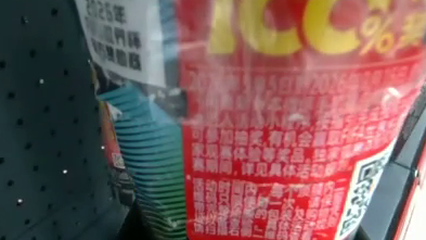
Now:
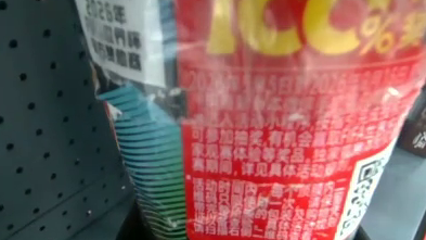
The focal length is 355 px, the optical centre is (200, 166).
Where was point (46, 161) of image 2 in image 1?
[35, 173]
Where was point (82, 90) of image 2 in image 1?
[68, 104]
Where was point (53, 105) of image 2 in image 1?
[41, 121]
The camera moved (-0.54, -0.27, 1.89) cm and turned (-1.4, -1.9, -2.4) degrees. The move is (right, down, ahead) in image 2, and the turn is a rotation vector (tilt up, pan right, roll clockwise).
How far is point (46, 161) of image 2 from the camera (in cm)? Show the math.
In image 1: (35, 173)
Lens distortion: small
With the camera's turn undone = (35, 173) rotated by (1.4, 1.9, 2.4) degrees = (49, 158)
Disparity in x = 49 - 46 = 3 px, too small to triangulate
Depth by eye: about 30.7 cm
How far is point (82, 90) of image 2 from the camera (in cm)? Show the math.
In image 1: (68, 104)
Lens distortion: small
With the camera's turn undone = (68, 104) rotated by (1.4, 1.9, 2.4) degrees = (84, 91)
Disparity in x = 84 - 82 = 2 px, too small to triangulate
Depth by eye: about 30.6 cm
